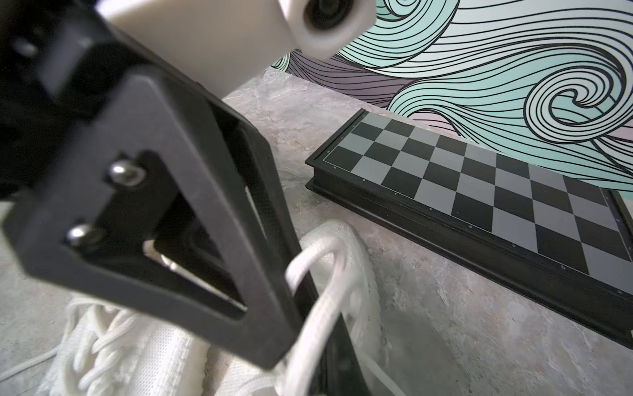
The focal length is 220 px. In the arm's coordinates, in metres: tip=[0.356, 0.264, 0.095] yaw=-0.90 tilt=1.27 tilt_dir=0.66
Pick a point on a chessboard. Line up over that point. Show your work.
Chessboard: at (548, 220)
Spot straight below the gripper: (321, 370)
Gap right in the picture ≈ 0.217 m
Gap up in the picture ≈ 0.106 m
Picture right, in the arm's axes = (cos(yaw), sin(yaw)) = (cos(-0.90), sin(-0.90)) = (0.622, -0.783)
Picture up, in the arm's axes = (-sin(yaw), cos(yaw)) = (0.783, 0.622)
Move = gap right × picture right + gap up × picture up = 0.217 × (0.622, -0.783) + 0.106 × (0.783, 0.622) = (0.218, -0.104) m
Goal = tip + move = (0.356, 0.264) + (0.218, -0.104) = (0.574, 0.160) m
Distance to move = √(0.218² + (-0.104)²) = 0.242 m
Lined up already (within 0.02 m)? 0.242 ≥ 0.02, so no
